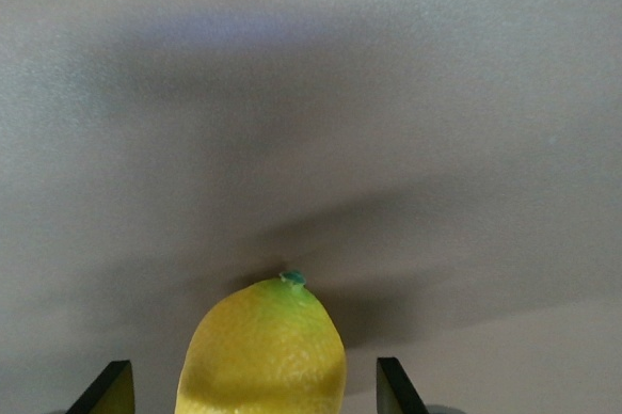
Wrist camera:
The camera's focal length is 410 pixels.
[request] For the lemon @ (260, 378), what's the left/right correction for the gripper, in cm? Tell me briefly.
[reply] My estimate is 0.3 centimetres right.
